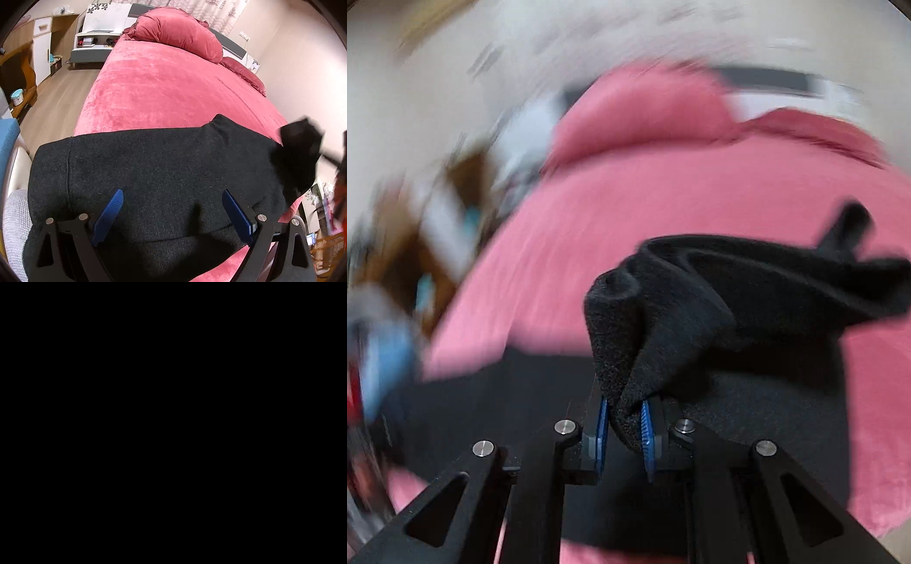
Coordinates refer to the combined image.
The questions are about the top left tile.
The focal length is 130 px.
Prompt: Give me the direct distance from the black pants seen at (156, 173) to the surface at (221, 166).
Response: The distance from the black pants seen at (156, 173) to the surface at (221, 166) is 10.3 cm.

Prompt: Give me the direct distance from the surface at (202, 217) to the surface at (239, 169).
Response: The distance from the surface at (202, 217) to the surface at (239, 169) is 11.4 cm.

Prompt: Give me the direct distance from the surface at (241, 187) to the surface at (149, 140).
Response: The distance from the surface at (241, 187) to the surface at (149, 140) is 15.7 cm.

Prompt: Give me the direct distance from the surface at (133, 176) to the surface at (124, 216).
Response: The distance from the surface at (133, 176) to the surface at (124, 216) is 4.4 cm.

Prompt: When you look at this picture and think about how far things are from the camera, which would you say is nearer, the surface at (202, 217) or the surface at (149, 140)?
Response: Of the surface at (202, 217) and the surface at (149, 140), the lower depth value goes to the surface at (202, 217).

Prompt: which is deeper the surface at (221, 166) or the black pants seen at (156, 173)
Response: Of the pair the surface at (221, 166) and the black pants seen at (156, 173), the one farther out is the surface at (221, 166).

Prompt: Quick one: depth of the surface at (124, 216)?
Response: As far as I can tell, the surface at (124, 216) is 11.0 cm from the camera.

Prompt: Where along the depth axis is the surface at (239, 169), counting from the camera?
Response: Relative to the camera, the surface at (239, 169) sits at a depth of 20.4 cm.

